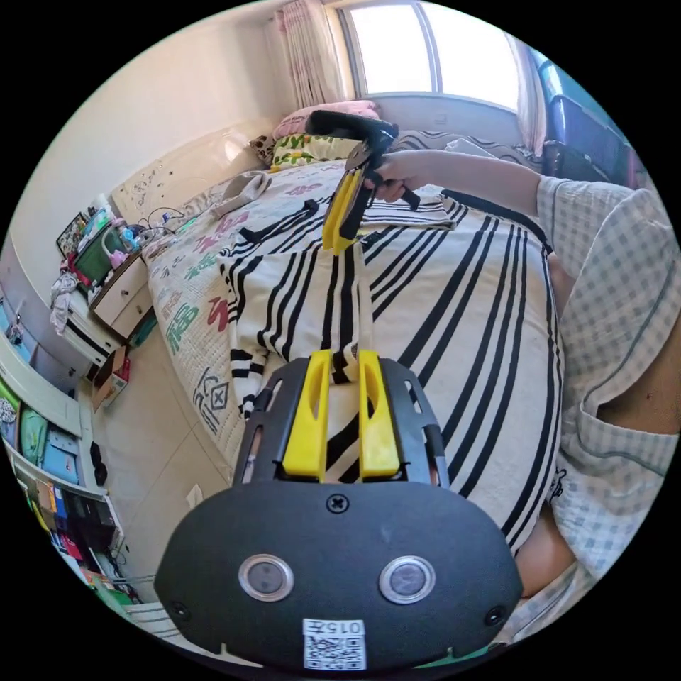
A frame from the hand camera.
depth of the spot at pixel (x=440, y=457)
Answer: It's 6.1 cm away.
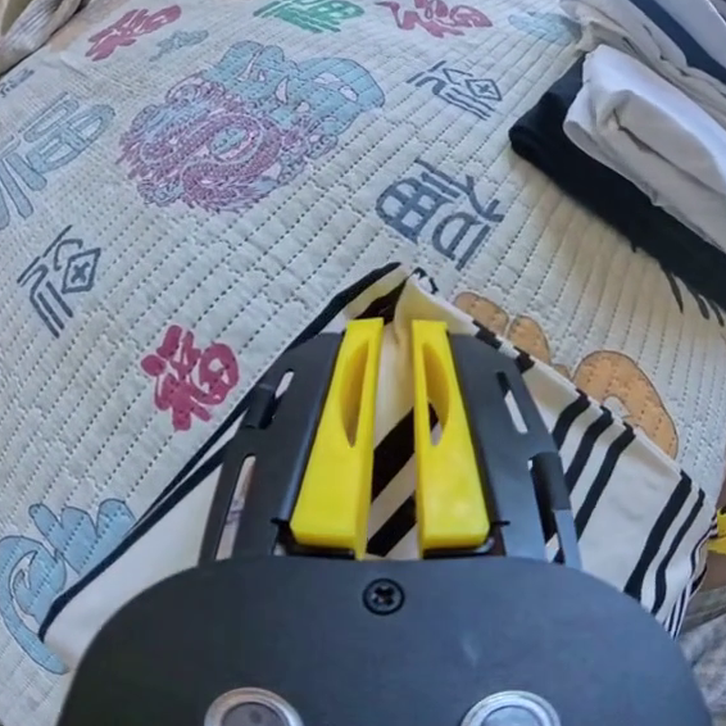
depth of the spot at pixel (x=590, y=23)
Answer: It's 20.6 cm away.
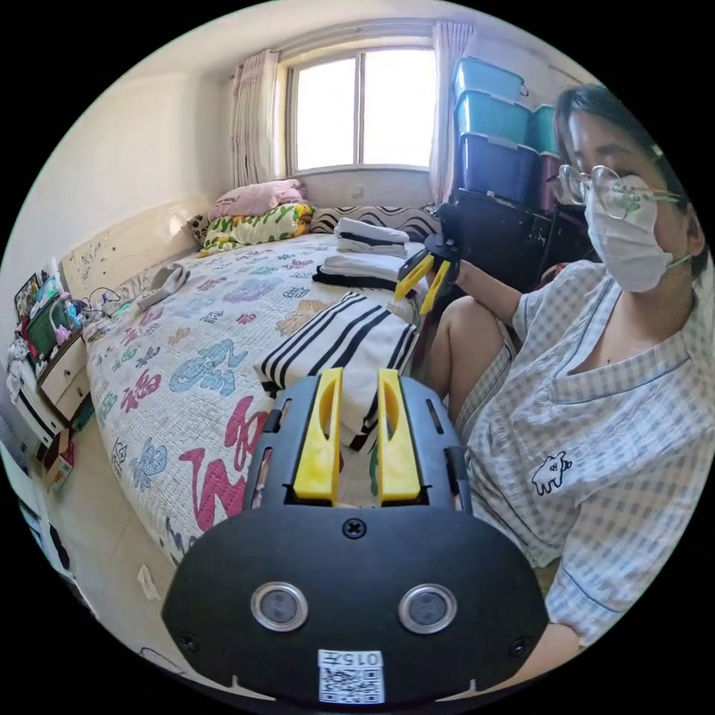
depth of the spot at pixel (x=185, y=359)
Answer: It's 34.0 cm away.
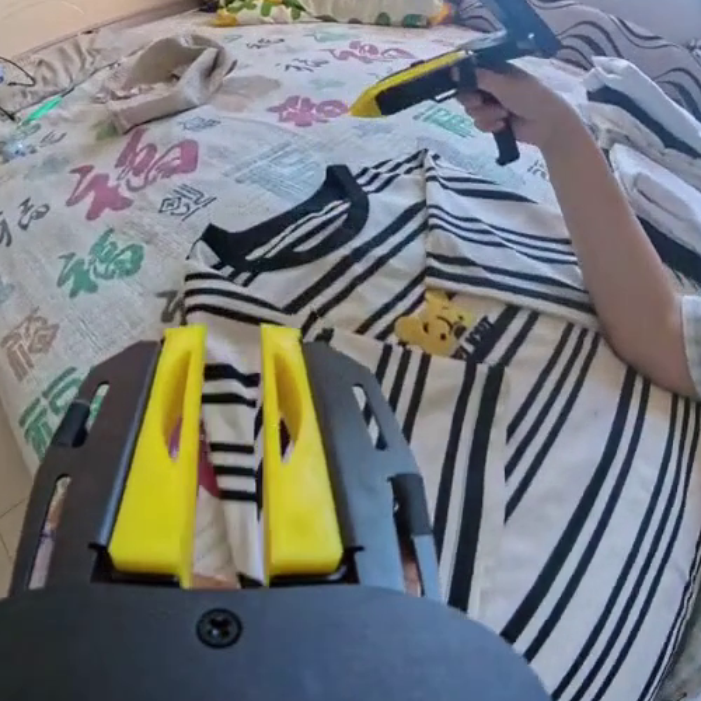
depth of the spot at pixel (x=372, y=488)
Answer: It's 7.8 cm away.
